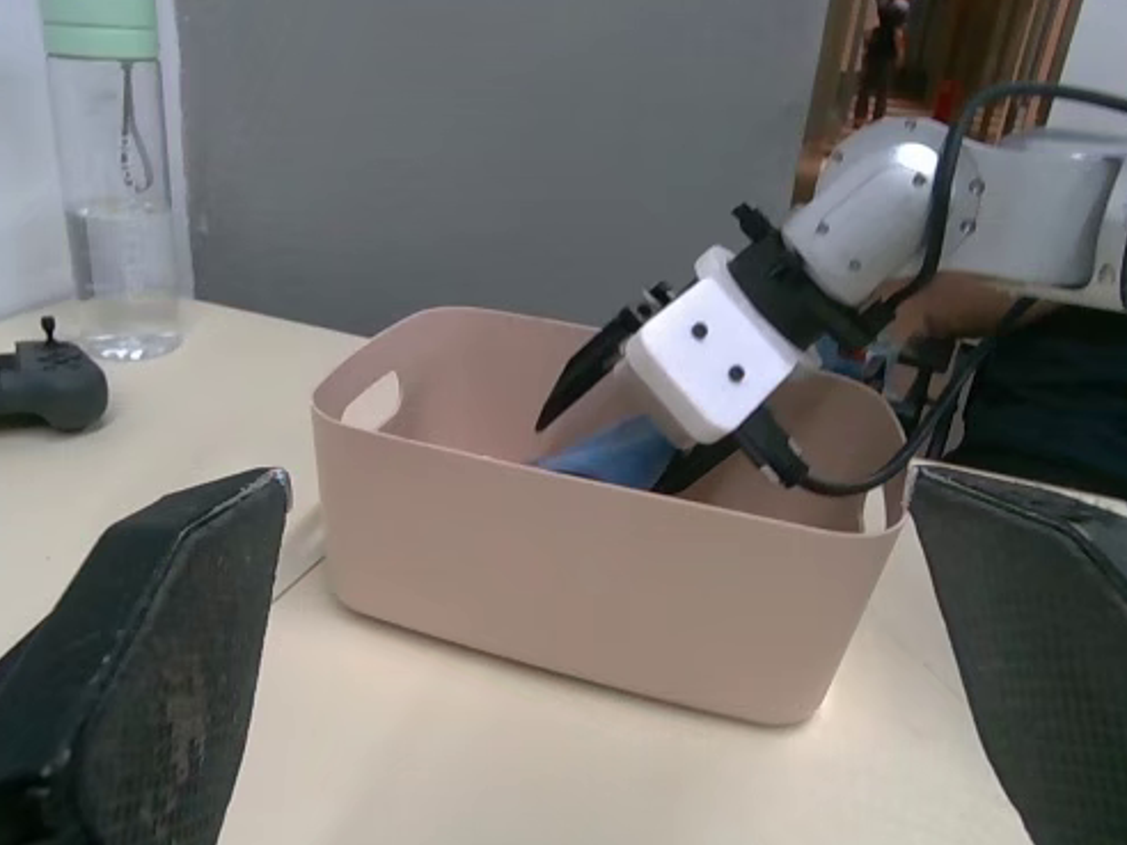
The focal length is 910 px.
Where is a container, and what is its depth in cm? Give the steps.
Location: (99, 26)
Opposite edges: (60, 174), (165, 165)
Span in pixels = sqrt((165 - 60)^2 + (174 - 165)^2) = 105 px
Physical span: about 6.6 cm
Distance = focal length * physical span / span in pixels = 910 * 6.6 / 105 = 57.2 cm
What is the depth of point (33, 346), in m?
0.524
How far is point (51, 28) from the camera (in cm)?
55.3
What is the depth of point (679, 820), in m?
0.296
